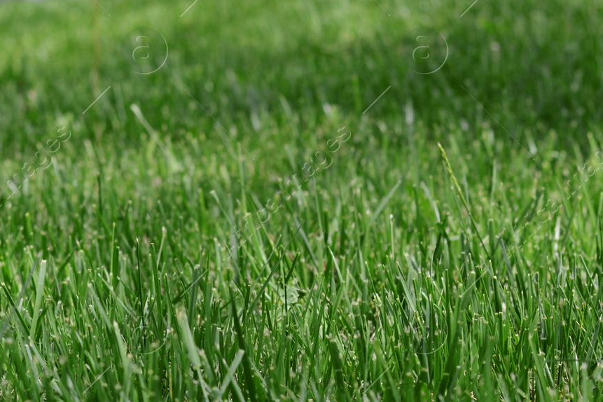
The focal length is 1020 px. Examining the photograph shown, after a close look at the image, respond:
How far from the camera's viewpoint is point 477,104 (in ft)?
11.9

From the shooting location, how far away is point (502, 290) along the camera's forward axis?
1.89m

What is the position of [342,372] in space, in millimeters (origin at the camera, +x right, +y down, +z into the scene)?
(65, 272, 1625)

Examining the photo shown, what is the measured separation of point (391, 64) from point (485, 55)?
40 cm

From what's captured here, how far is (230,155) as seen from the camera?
319 centimetres

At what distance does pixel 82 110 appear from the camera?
159 inches

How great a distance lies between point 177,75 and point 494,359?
288 cm

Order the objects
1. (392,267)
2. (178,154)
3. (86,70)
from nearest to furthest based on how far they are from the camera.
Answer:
1. (392,267)
2. (178,154)
3. (86,70)

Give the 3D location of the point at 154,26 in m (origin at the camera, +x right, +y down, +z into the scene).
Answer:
(-0.83, -0.98, 5.74)

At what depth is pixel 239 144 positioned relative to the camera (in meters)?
3.29

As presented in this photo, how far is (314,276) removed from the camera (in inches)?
83.8

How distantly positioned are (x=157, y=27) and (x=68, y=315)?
13.0 ft

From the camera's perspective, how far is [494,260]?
6.74ft

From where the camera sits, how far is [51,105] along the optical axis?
13.6ft

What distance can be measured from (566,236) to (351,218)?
50 cm

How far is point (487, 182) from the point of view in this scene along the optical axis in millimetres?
2782

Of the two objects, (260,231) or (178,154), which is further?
(178,154)

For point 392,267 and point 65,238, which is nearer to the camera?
point 392,267

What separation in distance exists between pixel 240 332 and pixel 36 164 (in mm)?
1694

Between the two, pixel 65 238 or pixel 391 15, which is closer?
pixel 65 238

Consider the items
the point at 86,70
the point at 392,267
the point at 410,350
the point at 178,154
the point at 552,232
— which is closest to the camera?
the point at 410,350

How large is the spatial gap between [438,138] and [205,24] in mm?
2664

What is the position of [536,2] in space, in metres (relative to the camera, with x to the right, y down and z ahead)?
(1.22, -1.03, 5.30)
